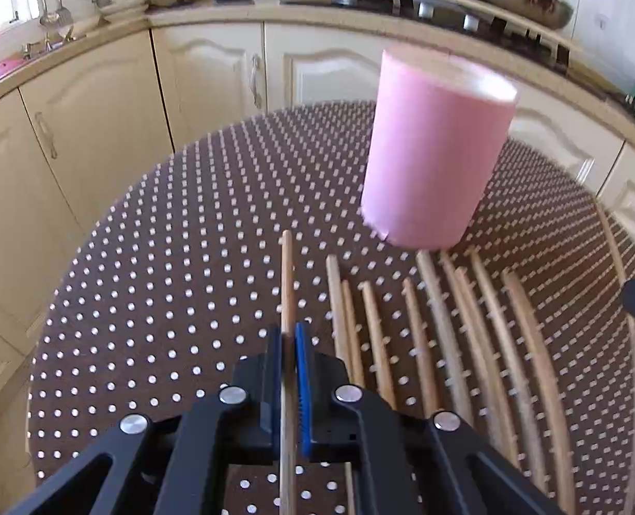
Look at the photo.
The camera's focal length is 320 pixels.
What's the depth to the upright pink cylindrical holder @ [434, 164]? about 15.6 cm
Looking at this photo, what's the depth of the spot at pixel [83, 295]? about 15.9 cm
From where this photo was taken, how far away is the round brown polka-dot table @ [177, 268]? about 18.1 cm
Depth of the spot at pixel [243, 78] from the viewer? about 70.1 cm
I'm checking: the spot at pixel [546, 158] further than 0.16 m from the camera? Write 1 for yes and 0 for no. 1
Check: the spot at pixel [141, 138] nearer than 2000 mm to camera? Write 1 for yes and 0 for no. 1
